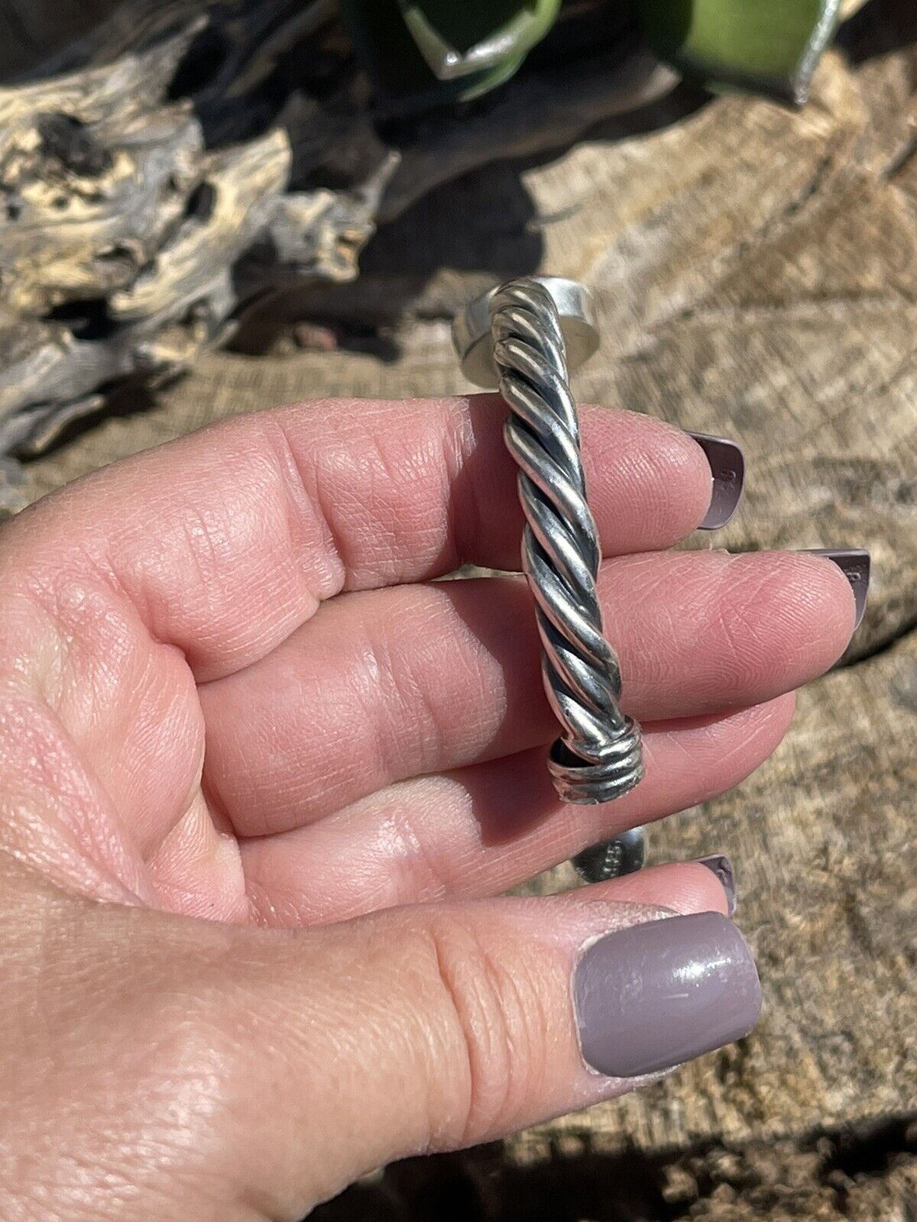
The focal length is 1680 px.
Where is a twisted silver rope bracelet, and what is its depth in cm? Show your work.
Position in the image: (562, 537)
Endpoints: (517, 282), (615, 874)
Span in pixels = √((615 − 517)² + (874 − 282)²) = 600 px
Actual span ≈ 5.9 cm
Distance = focal length × actual span ÷ span in pixels = 1680 × 5.9 ÷ 600 = 16.5 cm
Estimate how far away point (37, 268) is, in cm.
21.0
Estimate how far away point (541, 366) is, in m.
0.17
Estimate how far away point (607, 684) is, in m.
0.16
